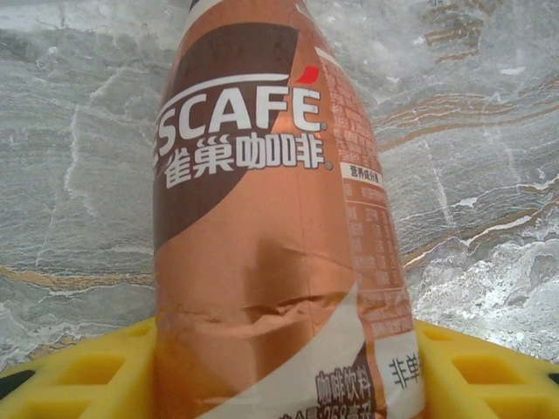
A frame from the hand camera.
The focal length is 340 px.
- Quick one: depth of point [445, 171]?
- 14.1 cm
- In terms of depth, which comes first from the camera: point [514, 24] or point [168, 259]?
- Point [168, 259]
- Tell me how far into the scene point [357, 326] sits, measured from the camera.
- 6.1 cm
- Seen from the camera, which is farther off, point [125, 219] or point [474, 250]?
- Point [474, 250]
